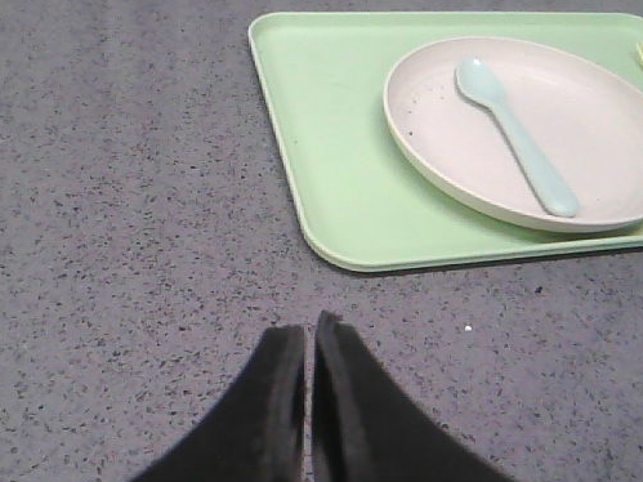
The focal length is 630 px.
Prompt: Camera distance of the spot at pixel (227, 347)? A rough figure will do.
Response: 30 cm.

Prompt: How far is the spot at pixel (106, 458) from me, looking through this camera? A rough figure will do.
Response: 26 cm.

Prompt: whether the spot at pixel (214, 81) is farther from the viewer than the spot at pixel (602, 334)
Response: Yes.

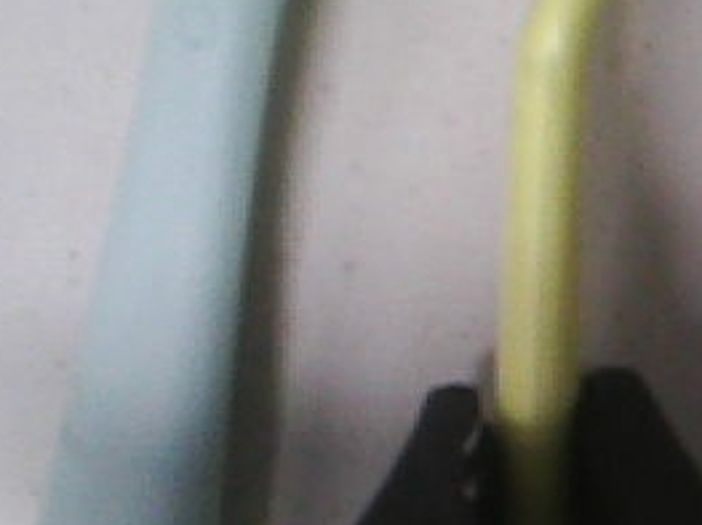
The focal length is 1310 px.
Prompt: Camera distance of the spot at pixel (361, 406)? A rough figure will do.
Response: 13 cm.

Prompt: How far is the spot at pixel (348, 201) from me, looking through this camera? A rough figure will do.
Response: 12 cm.

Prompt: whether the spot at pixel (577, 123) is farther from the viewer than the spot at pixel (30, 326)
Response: No.

